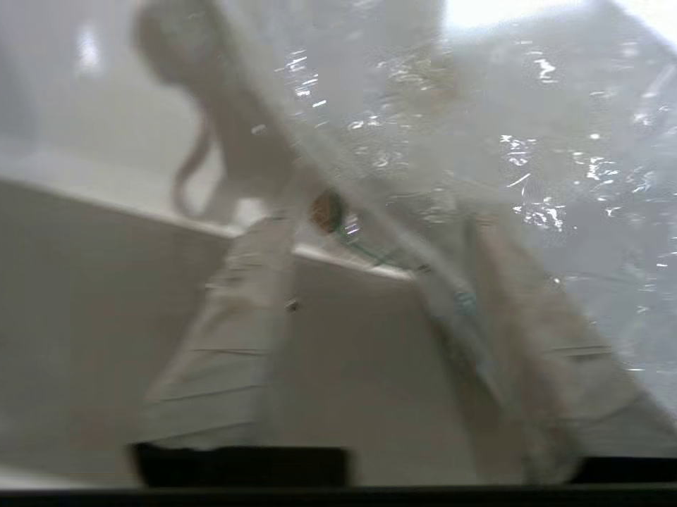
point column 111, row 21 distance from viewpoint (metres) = 0.19
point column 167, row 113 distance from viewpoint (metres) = 0.21
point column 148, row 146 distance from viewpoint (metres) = 0.22
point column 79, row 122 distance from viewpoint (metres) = 0.22
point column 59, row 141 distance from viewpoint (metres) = 0.23
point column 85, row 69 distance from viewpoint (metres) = 0.20
